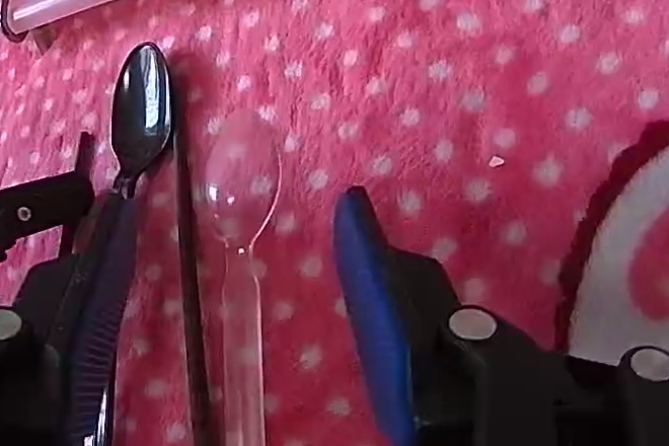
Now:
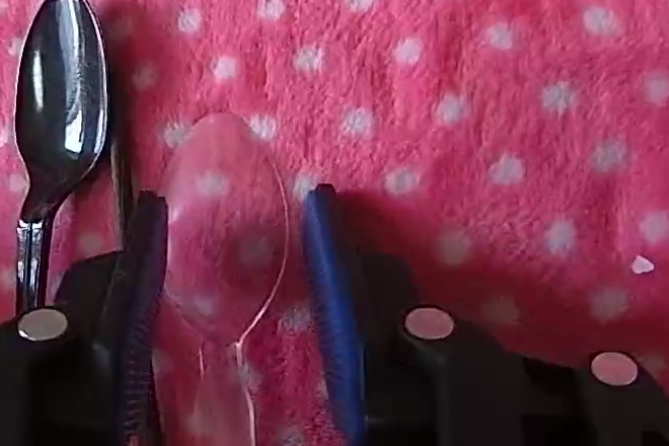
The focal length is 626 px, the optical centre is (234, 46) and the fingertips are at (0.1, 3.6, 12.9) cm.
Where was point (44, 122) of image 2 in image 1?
[129, 129]
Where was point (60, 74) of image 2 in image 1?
[140, 97]
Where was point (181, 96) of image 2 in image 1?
[218, 102]
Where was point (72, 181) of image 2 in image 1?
[145, 164]
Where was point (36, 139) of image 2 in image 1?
[125, 141]
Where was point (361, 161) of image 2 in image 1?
[323, 123]
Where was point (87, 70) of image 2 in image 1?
[158, 92]
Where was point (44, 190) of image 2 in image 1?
[128, 171]
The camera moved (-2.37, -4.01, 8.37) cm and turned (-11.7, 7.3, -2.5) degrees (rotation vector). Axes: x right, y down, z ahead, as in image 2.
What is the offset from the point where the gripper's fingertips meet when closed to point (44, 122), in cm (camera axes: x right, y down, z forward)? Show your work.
In image 1: (129, 129)
Lens distortion: small
Without the rotation = (129, 129) rotated by (11.7, -7.3, 2.5) degrees = (44, -6)
Disparity in y = -6 - 122 = -128 px
Pixels from centre = -6 - 46 = -52 px
Depth = (focal length * move down - pixels from centre * move ahead) / disparity = (626 * (-4.01) - (-52) * 8.37) / (-128) = (-2510.26 - (-435.24)) / (-128) = -2075.02 / (-128) = 16.2 cm
Right of the camera: about -5.1 cm
Down from the camera: about 2.0 cm
From the fingertips = (right, down, depth) - fingertips = (-5.1, 2.0, 16.2) - (0.1, 3.6, 12.9) = (-5.2, -1.6, 3.3) cm
Would closing now pinch that exact spot? no
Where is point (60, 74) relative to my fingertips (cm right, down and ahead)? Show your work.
In image 1: (140, 97)
Lens distortion: small
Without the rotation = (140, 97) rotated by (11.7, -7.3, 2.5) degrees = (56, -38)
Disparity in y = -38 - 74 = -112 px
Pixels from centre = -38 - 46 = -84 px
Depth = (focal length * move down - pixels from centre * move ahead) / disparity = (626 * (-4.01) - (-84) * 8.37) / (-112) = (-2510.26 - (-703.08)) / (-112) = -1807.18 / (-112) = 16.1 cm
Right of the camera = (x - centre x) * depth / focal length = (60 - 234) * 16.1 / 626 = -4.5 cm
Down from the camera = (y - centre y) * depth / focal length = (74 - 46) * 16.1 / 626 = 0.7 cm
From the fingertips = (right, down, depth) - fingertips = (-4.5, 0.7, 16.1) - (0.1, 3.6, 12.9) = (-4.6, -2.9, 3.2) cm
Would closing now pinch that exact spot? no
